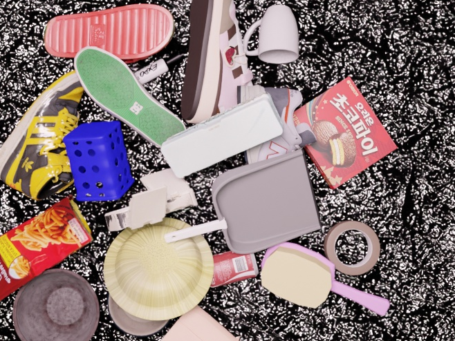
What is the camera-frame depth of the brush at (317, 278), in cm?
108.9
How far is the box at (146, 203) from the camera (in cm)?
103.8
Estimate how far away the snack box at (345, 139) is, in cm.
113.5
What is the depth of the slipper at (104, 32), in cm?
114.1
